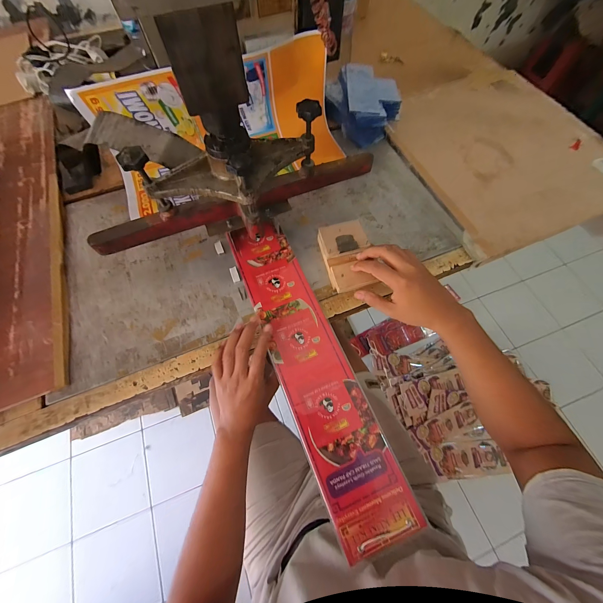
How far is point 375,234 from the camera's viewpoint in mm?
500

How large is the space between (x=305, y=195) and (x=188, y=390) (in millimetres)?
1094

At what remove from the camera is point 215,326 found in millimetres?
427

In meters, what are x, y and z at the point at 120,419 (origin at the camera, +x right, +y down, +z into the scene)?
(-0.831, 0.541, 1.193)

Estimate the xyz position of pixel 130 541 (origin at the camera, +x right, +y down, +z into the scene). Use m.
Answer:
(-0.690, 0.969, 1.050)

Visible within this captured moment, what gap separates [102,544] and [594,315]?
2622mm

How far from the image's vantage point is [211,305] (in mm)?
443

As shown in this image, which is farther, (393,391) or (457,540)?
(393,391)

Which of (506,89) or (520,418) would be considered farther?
(506,89)

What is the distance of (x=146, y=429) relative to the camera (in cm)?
118.1

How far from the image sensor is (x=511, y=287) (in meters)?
1.573

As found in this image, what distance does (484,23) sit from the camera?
1.735m

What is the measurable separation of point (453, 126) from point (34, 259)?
912 mm

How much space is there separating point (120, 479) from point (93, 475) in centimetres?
12.6

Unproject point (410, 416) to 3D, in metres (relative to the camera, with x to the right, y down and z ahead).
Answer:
(0.437, 0.461, 1.046)

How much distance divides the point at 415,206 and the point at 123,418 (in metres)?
1.445

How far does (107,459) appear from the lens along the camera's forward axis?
1135mm

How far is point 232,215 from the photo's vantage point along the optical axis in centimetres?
45.4

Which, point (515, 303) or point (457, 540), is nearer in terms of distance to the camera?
point (457, 540)

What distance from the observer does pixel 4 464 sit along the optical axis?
1085mm

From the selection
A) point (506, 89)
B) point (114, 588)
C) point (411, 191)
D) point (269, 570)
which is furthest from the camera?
point (114, 588)

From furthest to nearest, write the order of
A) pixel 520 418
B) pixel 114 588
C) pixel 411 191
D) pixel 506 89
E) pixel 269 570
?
pixel 114 588
pixel 506 89
pixel 411 191
pixel 269 570
pixel 520 418

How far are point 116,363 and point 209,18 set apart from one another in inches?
17.35
